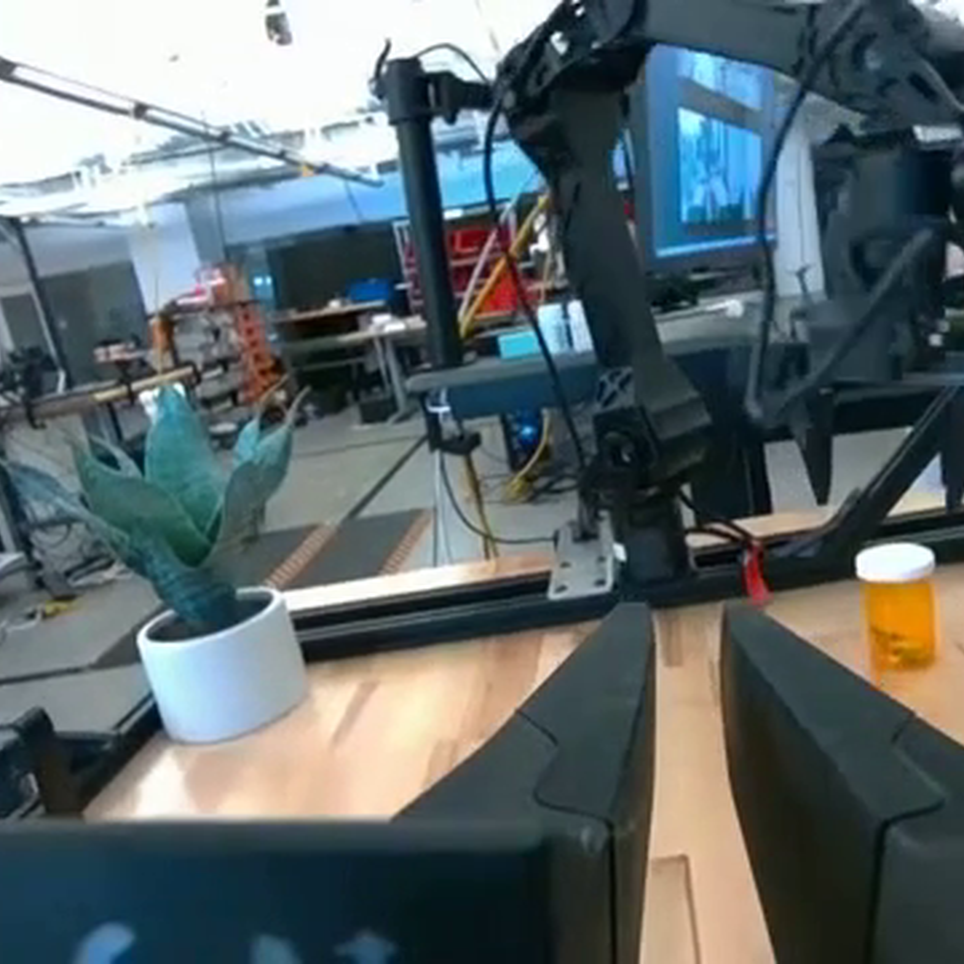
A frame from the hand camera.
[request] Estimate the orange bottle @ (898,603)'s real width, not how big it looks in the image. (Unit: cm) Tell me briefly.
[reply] Approximately 4.2 cm.
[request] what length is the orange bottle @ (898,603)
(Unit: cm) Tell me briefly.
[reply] Approximately 7.4 cm.
